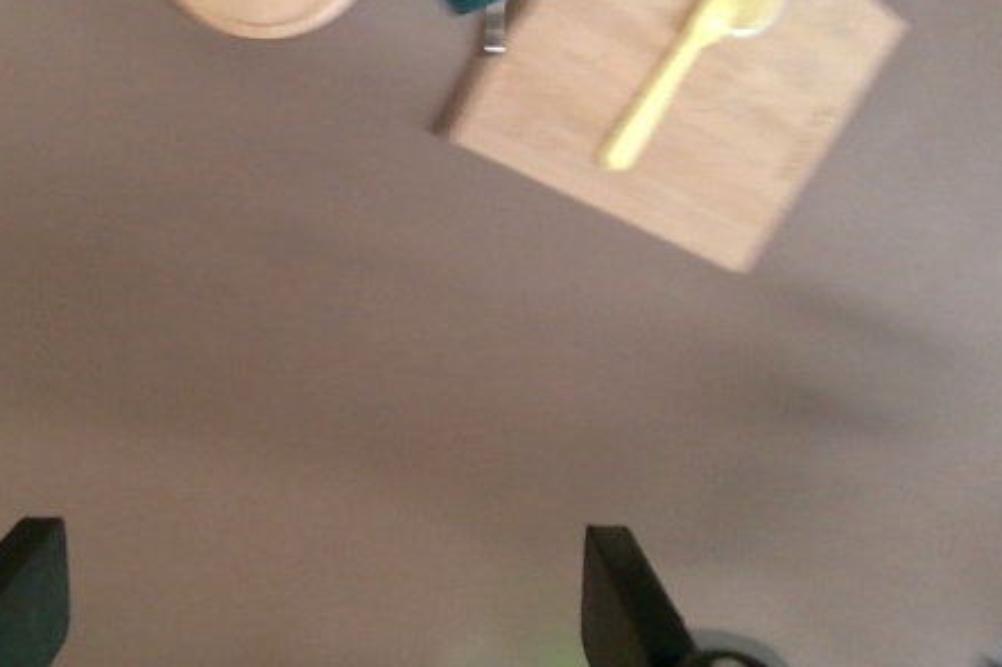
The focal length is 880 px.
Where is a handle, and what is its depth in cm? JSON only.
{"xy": [643, 114], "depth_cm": 63.4}
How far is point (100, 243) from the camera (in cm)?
54.2
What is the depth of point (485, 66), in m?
0.583
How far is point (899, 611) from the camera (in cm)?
120.8
